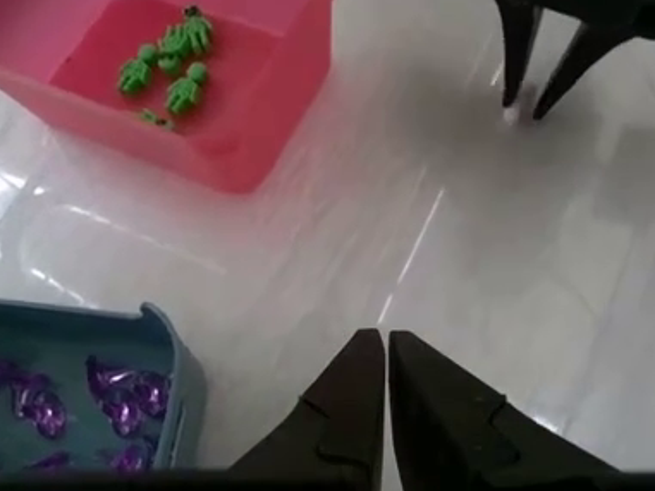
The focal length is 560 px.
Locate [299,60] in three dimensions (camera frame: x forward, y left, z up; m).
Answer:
(0.286, 0.014, 0.094)

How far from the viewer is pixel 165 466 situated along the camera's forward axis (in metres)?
0.216

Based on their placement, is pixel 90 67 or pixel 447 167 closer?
pixel 447 167

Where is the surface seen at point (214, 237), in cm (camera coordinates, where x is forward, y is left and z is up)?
(30.1, 6.1, 0.4)

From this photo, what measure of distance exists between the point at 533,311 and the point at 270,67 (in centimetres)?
16.8

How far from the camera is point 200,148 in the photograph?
25.2 cm

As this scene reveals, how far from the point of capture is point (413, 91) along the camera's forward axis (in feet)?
1.046

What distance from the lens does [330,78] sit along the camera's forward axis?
0.331 meters

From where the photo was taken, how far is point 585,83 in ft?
0.998

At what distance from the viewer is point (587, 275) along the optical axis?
10.38 inches

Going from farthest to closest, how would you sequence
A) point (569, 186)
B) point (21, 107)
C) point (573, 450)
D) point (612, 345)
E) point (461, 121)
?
point (21, 107) → point (461, 121) → point (569, 186) → point (612, 345) → point (573, 450)

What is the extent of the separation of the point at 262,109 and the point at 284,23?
0.097 meters

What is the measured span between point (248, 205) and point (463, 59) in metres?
0.150

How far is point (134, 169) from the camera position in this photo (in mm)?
325

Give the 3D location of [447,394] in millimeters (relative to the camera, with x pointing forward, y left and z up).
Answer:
(76, -17, -21)

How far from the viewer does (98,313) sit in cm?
24.6

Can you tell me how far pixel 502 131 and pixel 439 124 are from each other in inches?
1.35

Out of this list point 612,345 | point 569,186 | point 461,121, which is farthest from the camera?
point 461,121

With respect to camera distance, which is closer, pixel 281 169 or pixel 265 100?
pixel 265 100

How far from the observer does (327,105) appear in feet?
1.062

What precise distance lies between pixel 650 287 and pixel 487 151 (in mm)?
104

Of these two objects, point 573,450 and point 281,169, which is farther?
point 281,169

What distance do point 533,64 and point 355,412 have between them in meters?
0.296
